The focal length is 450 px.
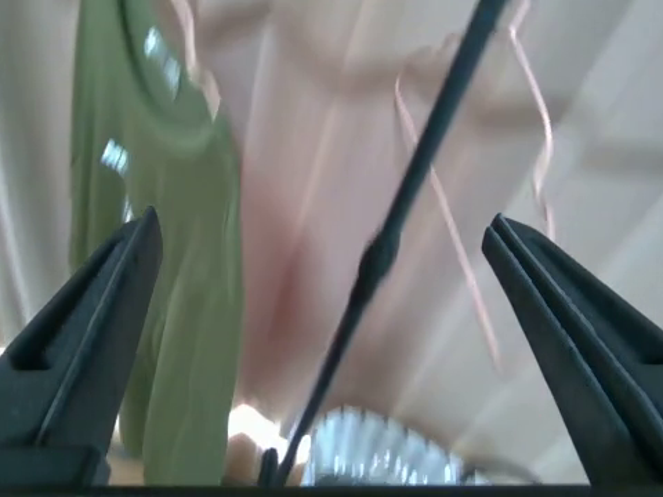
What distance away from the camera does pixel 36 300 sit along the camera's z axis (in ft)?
2.791

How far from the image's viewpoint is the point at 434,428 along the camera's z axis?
32.35 inches

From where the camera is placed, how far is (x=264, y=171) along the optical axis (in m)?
0.661

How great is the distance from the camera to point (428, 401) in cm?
81.2

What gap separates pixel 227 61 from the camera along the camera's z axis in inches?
21.74

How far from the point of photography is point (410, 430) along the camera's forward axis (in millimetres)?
827

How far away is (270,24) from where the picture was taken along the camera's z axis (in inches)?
20.84

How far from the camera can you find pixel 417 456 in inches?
32.78

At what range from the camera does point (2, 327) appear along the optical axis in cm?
88.6
